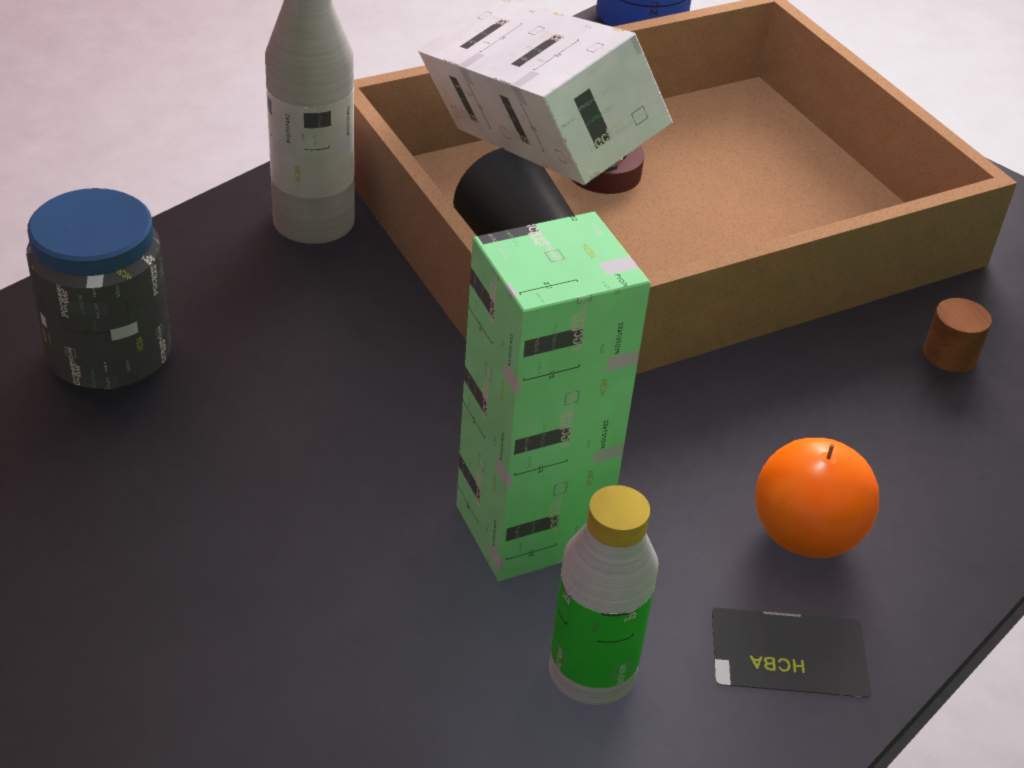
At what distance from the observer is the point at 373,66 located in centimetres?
254.6

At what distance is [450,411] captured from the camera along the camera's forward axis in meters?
0.971

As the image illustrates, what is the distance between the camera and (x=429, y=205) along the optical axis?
101.7 centimetres

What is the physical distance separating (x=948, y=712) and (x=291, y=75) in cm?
104.9

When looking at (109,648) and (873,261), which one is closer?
(109,648)

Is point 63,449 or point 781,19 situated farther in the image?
point 781,19

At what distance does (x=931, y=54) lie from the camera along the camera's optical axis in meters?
2.706

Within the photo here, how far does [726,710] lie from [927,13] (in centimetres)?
228.8

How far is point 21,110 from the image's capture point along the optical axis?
2.377 meters

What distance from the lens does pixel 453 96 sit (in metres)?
1.088

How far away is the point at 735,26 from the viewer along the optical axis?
125.4 centimetres

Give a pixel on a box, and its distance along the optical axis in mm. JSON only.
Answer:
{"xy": [548, 87], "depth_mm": 940}

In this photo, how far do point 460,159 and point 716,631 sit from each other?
0.483 m

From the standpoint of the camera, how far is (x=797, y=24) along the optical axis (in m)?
1.238

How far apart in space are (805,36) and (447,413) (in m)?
0.491

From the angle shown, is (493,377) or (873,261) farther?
(873,261)

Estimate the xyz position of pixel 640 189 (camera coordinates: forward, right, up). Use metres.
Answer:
(1.167, 0.100, 0.151)

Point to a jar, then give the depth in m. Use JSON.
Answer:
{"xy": [99, 288], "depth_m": 0.904}

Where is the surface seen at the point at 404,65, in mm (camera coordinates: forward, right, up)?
(2556, -183, 542)
